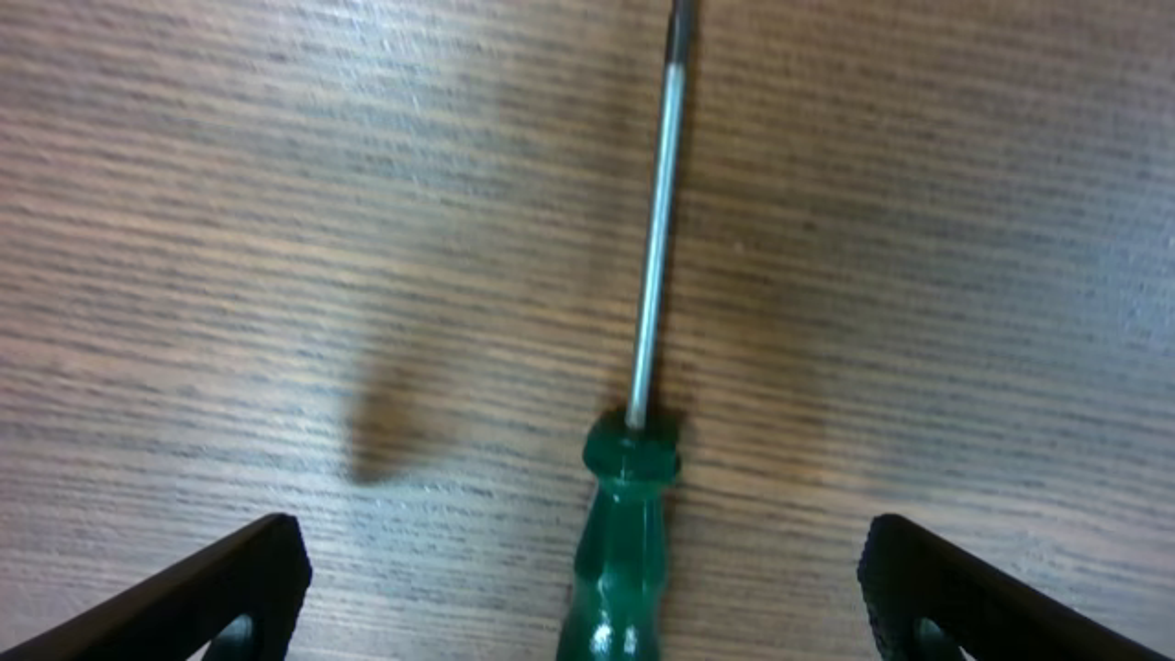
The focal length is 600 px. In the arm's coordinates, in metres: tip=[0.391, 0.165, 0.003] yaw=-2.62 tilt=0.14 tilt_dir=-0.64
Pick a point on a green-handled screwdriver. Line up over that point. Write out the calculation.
Green-handled screwdriver: at (630, 448)
Going straight down, the gripper lands at: (584, 531)
Error right in the image ≈ 0.006 m
Error up in the image ≈ 0.017 m
Image right, in the arm's axes = (cos(yaw), sin(yaw)) = (cos(-2.62), sin(-2.62)) = (-0.867, -0.498)
Image up, in the arm's axes = (-sin(yaw), cos(yaw)) = (0.498, -0.867)
Move = error right × image right + error up × image up = 0.006 × (-0.867, -0.498) + 0.017 × (0.498, -0.867) = (0.003, -0.018) m
New position = tip + move = (0.391, 0.165) + (0.003, -0.018) = (0.394, 0.147) m
Distance to move = √(0.003² + (-0.018)²) = 0.018 m
Lined up before the move (within 0.02 m)? 0.018 < 0.02, so yes
